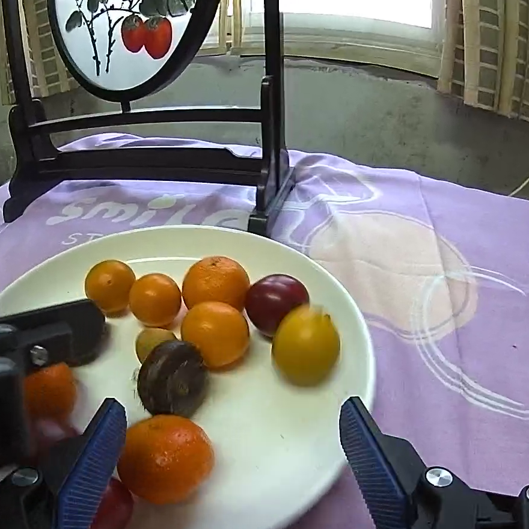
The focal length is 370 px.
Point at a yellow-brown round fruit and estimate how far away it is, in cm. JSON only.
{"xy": [307, 336], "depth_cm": 18.5}
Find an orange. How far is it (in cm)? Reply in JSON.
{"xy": [166, 458], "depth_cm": 13.7}
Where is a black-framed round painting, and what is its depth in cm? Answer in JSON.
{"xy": [123, 27], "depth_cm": 29.0}
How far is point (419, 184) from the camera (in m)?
0.39
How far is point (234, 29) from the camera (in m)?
0.76
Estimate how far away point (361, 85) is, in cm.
76.7
